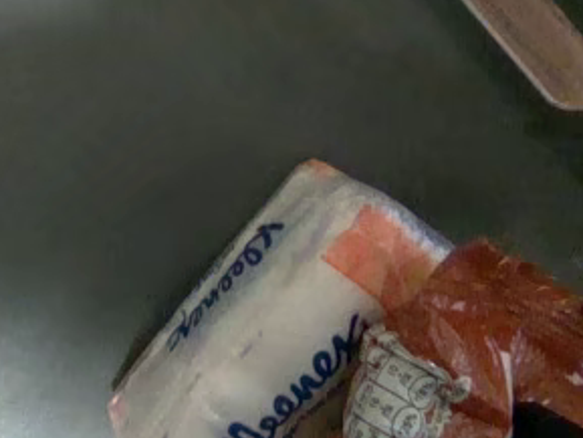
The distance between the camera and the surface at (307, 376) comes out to 3 inches.
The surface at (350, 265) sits 4 inches from the camera.
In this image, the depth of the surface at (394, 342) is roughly 3 inches.
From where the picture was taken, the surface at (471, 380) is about 3 inches away.
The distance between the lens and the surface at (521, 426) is 4 inches.
